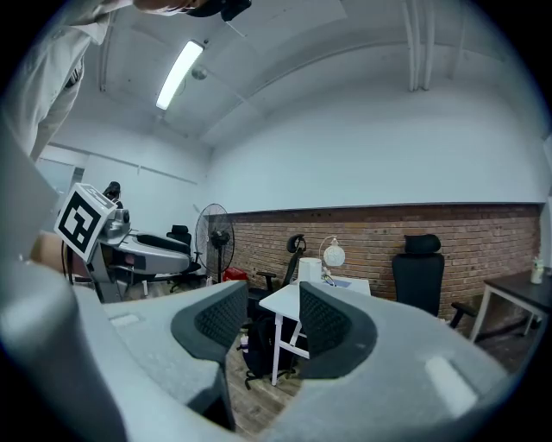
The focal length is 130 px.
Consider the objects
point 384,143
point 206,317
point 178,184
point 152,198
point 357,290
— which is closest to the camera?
point 206,317

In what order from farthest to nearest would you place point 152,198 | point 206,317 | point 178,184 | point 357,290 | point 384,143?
point 178,184
point 152,198
point 384,143
point 357,290
point 206,317

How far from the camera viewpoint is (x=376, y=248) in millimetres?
1011

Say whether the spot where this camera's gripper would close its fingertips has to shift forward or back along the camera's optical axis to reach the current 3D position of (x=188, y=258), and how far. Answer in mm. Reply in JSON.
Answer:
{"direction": "forward", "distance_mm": 85}

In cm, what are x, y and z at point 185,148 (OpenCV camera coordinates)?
(-200.4, -159.5, 241.1)

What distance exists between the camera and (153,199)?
6.440 feet

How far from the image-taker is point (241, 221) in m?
2.127

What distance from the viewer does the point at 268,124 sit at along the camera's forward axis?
1875 mm

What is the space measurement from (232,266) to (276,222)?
113.0cm

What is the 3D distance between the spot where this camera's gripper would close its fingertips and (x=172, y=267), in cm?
14.0

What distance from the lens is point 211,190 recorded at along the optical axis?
8.705 feet

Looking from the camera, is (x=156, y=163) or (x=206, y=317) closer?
(x=206, y=317)

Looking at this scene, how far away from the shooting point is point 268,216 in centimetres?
179.1

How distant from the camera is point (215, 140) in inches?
106.70

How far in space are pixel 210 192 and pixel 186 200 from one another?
577 millimetres

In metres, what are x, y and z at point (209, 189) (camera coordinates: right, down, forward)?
(-1.461, -0.680, 2.744)

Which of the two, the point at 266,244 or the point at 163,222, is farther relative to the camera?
the point at 163,222

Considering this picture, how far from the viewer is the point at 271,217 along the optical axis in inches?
69.20

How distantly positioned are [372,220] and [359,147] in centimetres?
73.2

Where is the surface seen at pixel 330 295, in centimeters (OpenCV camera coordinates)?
(3.5, 4.7, 7.0)

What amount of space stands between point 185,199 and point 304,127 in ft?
8.685

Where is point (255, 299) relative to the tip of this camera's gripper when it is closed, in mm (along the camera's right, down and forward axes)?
(-139, 586, 847)

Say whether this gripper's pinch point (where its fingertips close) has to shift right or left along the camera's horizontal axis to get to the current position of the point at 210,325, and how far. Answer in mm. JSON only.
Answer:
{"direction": "left", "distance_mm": 28}

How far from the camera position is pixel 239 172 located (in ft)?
6.996

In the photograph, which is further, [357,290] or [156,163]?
[156,163]

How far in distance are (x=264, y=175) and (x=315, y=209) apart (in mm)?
847

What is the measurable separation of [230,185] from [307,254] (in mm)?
1731
